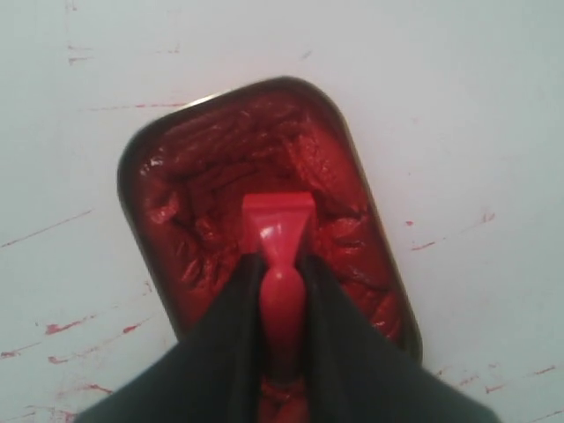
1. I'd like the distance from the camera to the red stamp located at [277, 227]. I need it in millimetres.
About 113 millimetres
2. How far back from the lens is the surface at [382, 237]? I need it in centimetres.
About 16.4 centimetres
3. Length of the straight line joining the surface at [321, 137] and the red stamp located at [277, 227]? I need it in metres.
About 0.057 metres
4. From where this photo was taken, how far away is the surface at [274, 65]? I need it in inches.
About 6.8 inches
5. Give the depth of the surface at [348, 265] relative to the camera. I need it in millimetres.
About 165 millimetres
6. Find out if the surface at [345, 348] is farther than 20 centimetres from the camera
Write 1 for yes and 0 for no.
0
